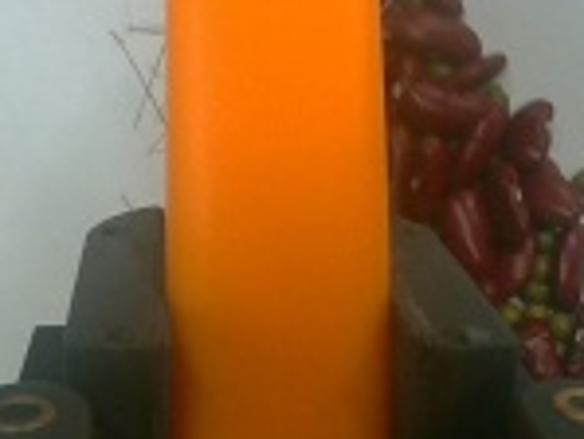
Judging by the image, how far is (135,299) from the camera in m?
0.08

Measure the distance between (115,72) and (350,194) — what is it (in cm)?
11.6

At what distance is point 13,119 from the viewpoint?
19.0cm

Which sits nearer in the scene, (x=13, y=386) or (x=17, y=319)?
(x=13, y=386)

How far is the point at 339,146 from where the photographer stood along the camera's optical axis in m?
0.08

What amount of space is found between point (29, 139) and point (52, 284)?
1.34 inches

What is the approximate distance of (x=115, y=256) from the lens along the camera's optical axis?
0.309 ft

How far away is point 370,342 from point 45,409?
31mm

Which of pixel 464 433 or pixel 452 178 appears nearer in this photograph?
pixel 464 433

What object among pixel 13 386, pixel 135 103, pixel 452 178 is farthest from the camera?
pixel 135 103

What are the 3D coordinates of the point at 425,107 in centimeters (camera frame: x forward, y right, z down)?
(16.3, 2.4, -2.0)

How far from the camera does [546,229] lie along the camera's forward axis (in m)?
0.16

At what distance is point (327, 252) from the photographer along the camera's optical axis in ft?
0.27

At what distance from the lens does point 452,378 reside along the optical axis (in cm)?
7.8

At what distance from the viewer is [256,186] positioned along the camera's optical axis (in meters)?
0.08

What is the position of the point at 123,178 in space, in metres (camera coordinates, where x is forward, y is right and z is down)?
(0.180, -0.036, -0.009)

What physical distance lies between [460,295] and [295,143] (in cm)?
2.3

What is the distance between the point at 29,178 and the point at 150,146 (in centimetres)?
2.9

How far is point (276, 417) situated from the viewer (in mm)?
81

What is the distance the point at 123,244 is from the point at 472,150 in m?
0.08

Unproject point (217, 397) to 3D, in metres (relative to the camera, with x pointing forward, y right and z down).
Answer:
(0.080, -0.007, 0.017)

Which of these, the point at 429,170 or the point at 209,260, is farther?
the point at 429,170

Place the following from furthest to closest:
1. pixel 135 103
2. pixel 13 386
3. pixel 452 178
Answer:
pixel 135 103 → pixel 452 178 → pixel 13 386
